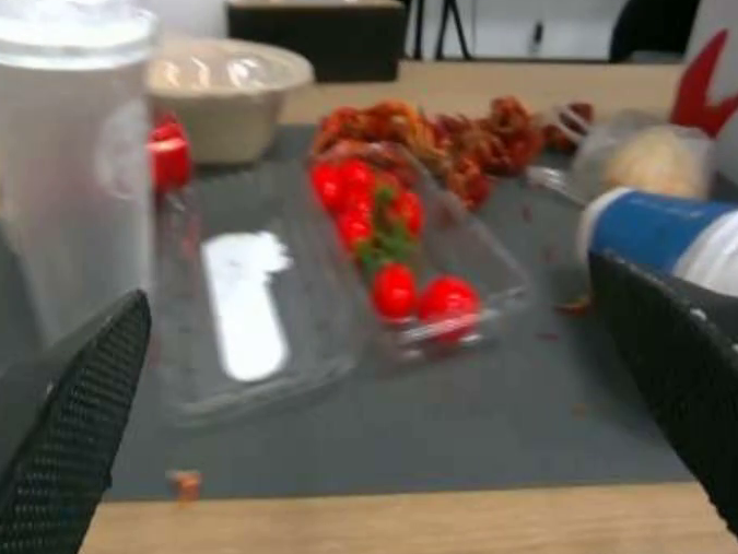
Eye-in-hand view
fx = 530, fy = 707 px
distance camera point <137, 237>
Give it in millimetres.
263 millimetres.
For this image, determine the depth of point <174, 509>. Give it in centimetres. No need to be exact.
22 centimetres.
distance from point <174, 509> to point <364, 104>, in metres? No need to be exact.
0.49 metres.
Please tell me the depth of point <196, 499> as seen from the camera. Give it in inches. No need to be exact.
9 inches.
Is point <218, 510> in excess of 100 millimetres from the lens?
Yes.
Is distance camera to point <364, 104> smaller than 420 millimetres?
No.
